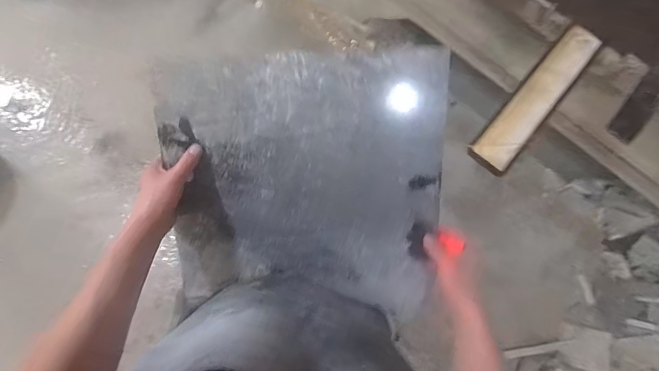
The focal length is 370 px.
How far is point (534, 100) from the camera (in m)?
0.798
